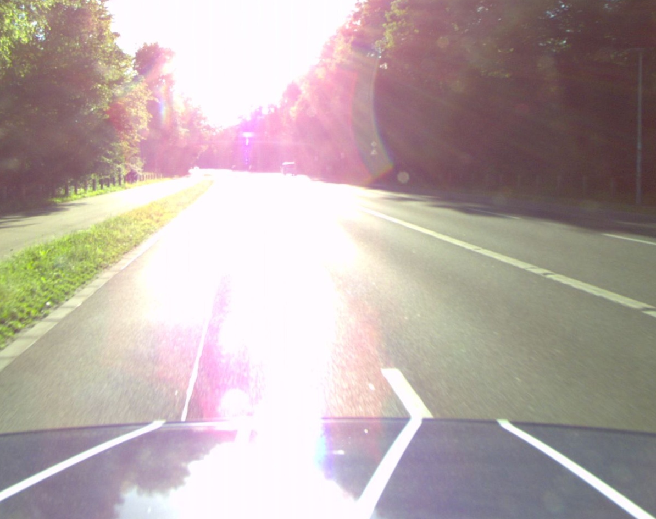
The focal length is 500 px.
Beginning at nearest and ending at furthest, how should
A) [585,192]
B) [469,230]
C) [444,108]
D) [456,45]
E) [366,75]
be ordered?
[469,230], [585,192], [456,45], [366,75], [444,108]

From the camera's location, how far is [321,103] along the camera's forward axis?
205 ft

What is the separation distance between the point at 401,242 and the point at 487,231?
286 cm

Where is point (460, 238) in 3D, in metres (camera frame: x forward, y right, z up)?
(11.63, 2.75, 0.54)

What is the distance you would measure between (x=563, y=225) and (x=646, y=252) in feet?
12.8

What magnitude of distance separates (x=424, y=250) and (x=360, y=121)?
36775 mm

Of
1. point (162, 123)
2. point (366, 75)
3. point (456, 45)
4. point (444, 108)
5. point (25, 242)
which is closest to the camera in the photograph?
point (25, 242)

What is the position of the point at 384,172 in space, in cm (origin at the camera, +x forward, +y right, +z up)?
(5767, 594, 1004)

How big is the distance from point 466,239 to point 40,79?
16.9 meters

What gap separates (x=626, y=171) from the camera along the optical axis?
26.9 metres

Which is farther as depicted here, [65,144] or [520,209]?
[65,144]

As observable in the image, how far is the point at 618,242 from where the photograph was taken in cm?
1101

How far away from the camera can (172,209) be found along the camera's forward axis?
58.7 feet

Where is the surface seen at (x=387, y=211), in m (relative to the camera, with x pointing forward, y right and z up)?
(17.47, 1.84, 1.68)

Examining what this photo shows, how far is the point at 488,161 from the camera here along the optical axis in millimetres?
32587

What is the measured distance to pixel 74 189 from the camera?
973 inches

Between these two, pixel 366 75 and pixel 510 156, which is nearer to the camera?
pixel 510 156

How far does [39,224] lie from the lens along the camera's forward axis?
1328cm

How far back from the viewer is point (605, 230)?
498 inches

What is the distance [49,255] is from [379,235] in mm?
7095

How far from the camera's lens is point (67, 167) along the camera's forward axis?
2738 cm

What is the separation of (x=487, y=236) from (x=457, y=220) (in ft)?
9.84

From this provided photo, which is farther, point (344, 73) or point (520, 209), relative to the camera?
point (344, 73)
